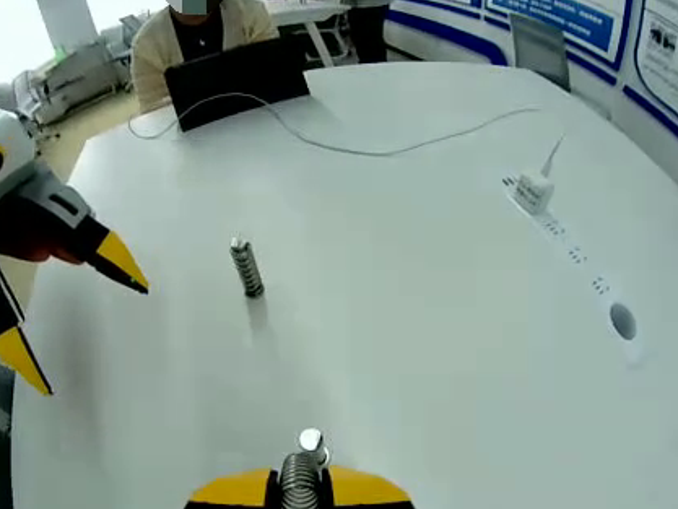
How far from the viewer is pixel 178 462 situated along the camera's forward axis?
0.178 m

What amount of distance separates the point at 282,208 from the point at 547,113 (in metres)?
0.601

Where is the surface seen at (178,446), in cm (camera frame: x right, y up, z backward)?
(-10.8, -12.8, -18.6)

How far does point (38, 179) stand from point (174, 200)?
7.83 inches

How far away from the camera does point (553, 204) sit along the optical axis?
362mm

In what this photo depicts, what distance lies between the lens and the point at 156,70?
638 mm

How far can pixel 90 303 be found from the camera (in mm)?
266

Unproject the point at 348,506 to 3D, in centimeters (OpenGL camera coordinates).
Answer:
(0.4, -6.2, -6.9)

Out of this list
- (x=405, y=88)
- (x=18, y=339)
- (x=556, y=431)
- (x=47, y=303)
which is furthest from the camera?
(x=405, y=88)

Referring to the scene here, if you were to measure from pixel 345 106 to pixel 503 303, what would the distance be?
39.3 cm

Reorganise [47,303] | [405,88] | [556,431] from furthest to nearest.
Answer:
[405,88] > [47,303] > [556,431]

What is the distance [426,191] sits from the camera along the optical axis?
36.4 centimetres

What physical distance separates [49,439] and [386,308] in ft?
1.001

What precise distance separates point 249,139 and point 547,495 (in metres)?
0.512

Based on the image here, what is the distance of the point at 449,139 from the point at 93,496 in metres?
0.556

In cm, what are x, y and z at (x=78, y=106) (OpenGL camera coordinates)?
(-313.1, 204.9, -309.3)

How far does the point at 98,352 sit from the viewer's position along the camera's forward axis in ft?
0.760

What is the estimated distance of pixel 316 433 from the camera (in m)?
0.146

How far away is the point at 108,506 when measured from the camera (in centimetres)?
14.7

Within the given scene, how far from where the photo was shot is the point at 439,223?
329mm

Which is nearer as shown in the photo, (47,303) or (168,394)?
(168,394)

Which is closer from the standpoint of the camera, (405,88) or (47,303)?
(47,303)

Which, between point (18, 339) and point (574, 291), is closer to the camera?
point (18, 339)
